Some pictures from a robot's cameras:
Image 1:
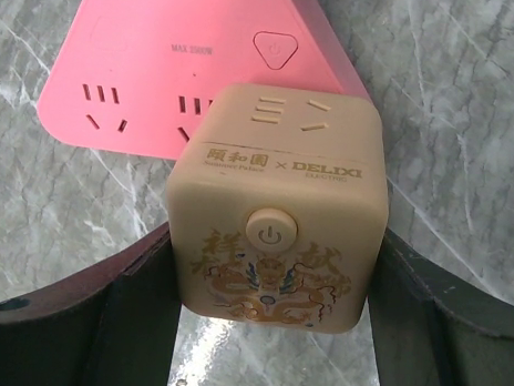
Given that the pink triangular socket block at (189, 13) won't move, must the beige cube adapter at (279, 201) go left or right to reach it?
left
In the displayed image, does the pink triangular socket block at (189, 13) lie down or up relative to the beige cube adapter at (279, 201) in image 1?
up
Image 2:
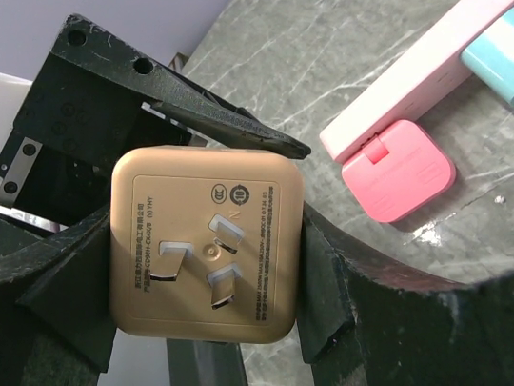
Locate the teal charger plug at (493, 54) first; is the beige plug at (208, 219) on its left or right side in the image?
left
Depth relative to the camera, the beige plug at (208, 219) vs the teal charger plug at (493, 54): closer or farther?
closer
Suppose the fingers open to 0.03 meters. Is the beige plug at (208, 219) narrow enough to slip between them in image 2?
no
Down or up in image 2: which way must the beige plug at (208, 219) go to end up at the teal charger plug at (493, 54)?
up
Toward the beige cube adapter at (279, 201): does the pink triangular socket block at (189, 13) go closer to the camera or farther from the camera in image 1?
closer
